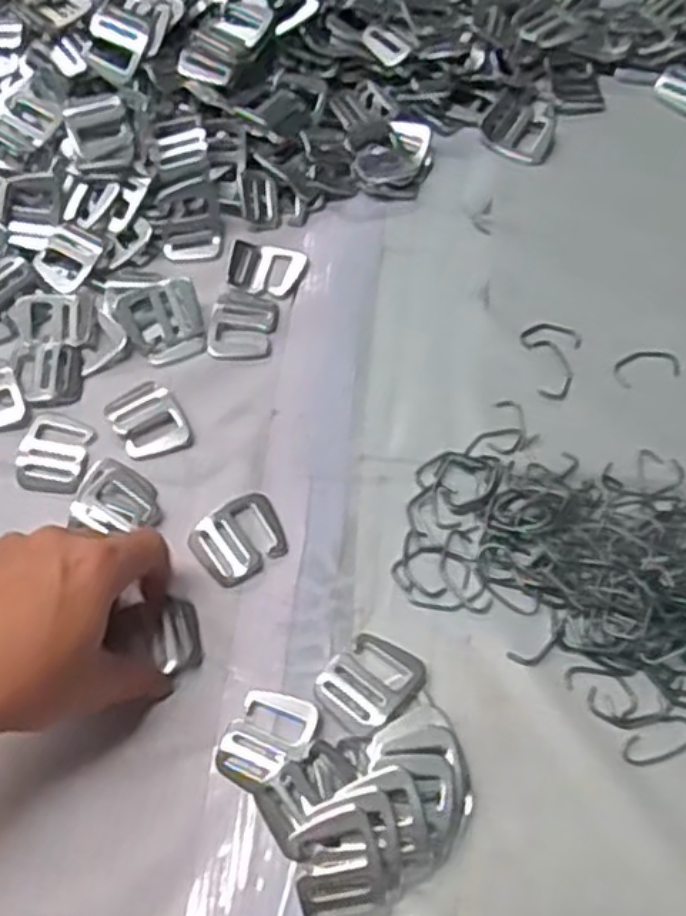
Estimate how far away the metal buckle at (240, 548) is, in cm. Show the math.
Endpoints: (198, 561), (275, 511)
True size ≈ 4.6 cm
Size in pixels = √((275 − 198)² + (561 − 511)²) = 92 px
Focal length ≈ 870 px
Depth = focal length × true size ÷ size in pixels = 870 × 4.6 ÷ 92 = 43.5 cm
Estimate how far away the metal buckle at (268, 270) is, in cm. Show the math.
Endpoints: (229, 264), (305, 276)
True size ≈ 4.5 cm
Size in pixels = √((305 − 229)² + (276 − 264)²) = 77 px
Depth = focal length × true size ÷ size in pixels = 870 × 4.5 ÷ 77 = 50.8 cm
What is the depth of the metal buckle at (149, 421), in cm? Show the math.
Endpoints: (130, 390), (168, 454)
True size ≈ 4.0 cm
Size in pixels = √((168 − 130)² + (454 − 390)²) = 74 px
Depth = focal length × true size ÷ size in pixels = 870 × 4.0 ÷ 74 = 47.0 cm
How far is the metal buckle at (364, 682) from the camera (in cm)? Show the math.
Endpoints: (409, 652), (343, 724)
True size ≈ 4.4 cm
Size in pixels = √((409 − 343)² + (724 − 652)²) = 98 px
Depth = focal length × true size ÷ size in pixels = 870 × 4.4 ÷ 98 = 39.1 cm
